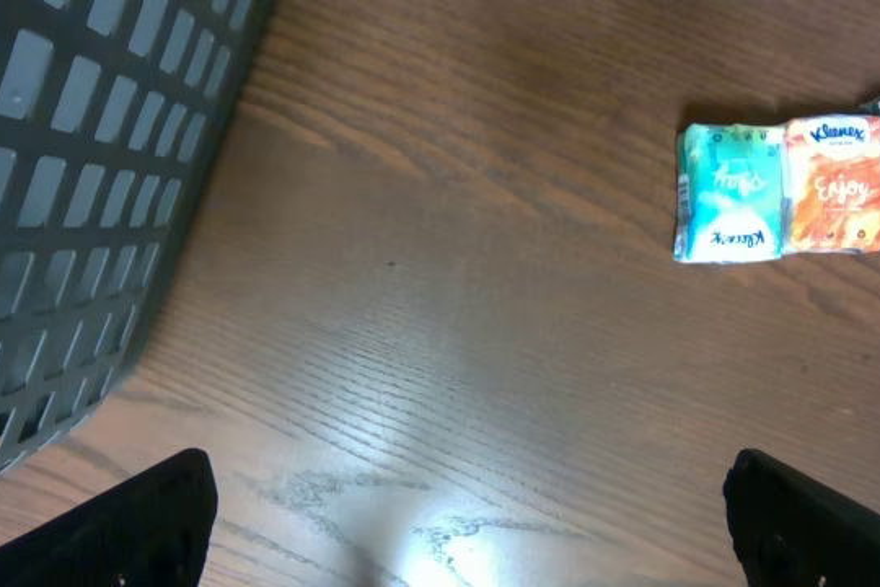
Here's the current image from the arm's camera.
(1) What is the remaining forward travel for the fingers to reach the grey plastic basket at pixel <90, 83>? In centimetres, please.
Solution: 12.6
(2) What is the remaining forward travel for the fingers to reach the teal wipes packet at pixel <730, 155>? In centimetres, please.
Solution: 21.6
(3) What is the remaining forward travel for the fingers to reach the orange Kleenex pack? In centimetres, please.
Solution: 21.2
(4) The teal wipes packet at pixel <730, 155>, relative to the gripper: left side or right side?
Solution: right
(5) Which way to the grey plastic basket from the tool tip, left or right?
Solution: left
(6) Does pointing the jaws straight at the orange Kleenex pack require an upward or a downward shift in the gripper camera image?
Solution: up
